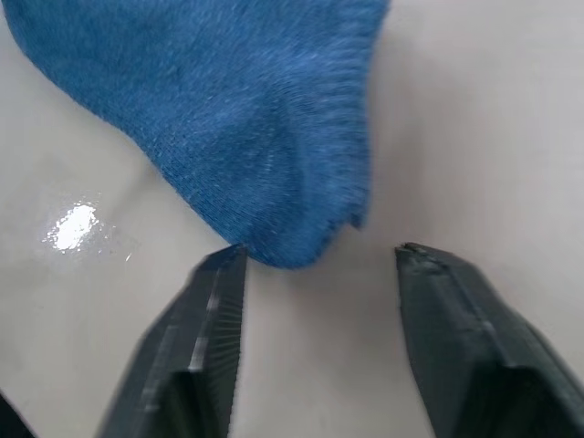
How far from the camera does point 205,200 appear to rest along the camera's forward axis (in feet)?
0.355

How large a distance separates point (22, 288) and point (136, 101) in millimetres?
80

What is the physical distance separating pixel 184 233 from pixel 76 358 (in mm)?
57

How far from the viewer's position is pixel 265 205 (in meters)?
0.102

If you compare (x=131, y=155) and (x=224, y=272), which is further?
(x=131, y=155)

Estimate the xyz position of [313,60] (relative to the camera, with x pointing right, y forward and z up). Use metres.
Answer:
(0.007, 0.098, 0.043)

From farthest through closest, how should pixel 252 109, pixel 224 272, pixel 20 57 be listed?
pixel 20 57
pixel 252 109
pixel 224 272

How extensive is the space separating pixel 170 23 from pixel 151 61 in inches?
0.54

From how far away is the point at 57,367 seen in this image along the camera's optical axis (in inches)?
4.72

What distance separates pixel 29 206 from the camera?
0.444ft

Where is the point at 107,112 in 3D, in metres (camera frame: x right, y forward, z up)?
(-0.062, 0.122, 0.037)

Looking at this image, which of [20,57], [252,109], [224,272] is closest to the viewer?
[224,272]

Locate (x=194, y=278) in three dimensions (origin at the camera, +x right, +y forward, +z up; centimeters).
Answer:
(-2.0, 7.8, -1.3)

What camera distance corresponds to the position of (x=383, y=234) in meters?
0.097

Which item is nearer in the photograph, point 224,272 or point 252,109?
point 224,272

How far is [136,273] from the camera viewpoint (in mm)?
119

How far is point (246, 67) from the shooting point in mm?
107

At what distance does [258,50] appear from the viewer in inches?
4.18

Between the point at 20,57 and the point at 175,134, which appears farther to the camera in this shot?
the point at 20,57

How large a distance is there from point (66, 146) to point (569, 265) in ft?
0.540

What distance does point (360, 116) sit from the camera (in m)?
0.094
